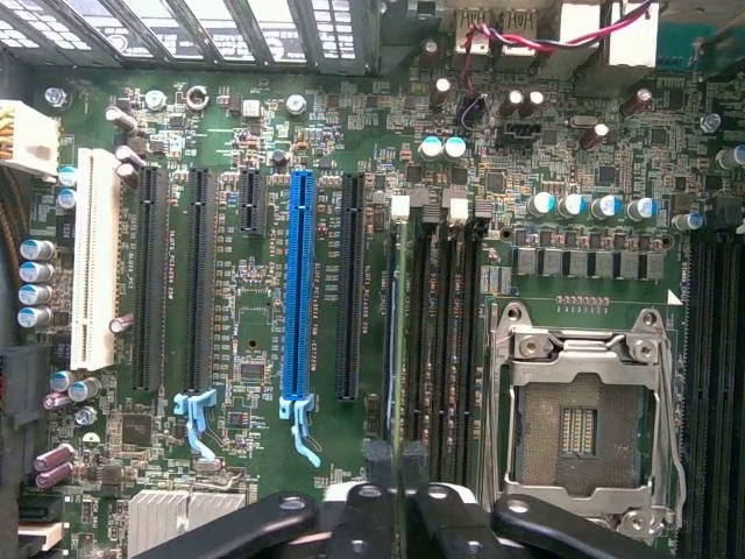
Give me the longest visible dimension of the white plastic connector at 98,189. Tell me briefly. Probably 85 millimeters.
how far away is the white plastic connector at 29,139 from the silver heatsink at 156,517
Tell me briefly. Best guess: 156 millimeters.
